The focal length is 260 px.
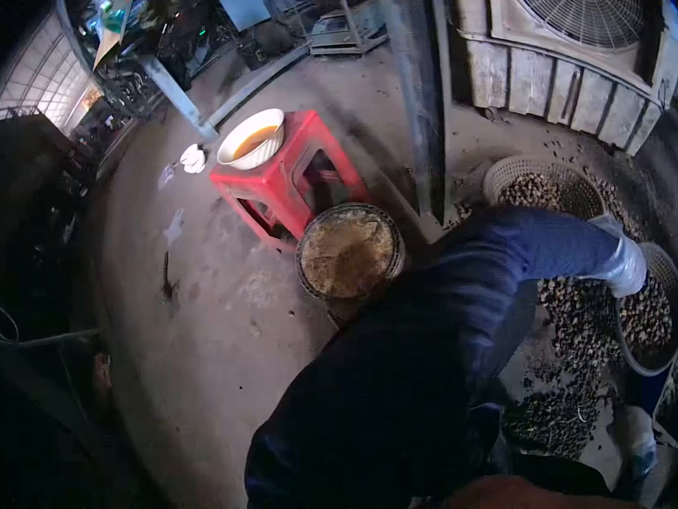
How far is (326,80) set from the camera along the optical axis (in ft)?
5.56

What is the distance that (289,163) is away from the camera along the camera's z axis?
635mm

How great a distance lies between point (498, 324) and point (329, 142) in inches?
26.75

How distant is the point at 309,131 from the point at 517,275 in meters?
0.62

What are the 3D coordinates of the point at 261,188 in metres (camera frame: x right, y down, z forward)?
(-0.195, -0.164, 0.620)

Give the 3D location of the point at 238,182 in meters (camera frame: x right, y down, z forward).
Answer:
(-0.268, -0.191, 0.641)

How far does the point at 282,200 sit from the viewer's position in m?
0.66

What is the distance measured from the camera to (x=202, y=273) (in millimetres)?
1239

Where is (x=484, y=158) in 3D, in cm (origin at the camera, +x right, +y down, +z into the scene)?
(62.0, -42.0, 94.5)

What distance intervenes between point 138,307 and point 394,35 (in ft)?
5.98

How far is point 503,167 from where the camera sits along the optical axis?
753 mm

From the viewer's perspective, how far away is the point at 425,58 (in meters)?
0.40

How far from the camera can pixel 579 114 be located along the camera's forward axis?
61.8cm

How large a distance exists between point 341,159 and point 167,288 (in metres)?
1.24

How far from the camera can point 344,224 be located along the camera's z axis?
0.63 metres

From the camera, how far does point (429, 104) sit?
1.636 ft

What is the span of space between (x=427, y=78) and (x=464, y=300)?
485mm

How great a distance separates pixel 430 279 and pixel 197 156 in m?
1.99
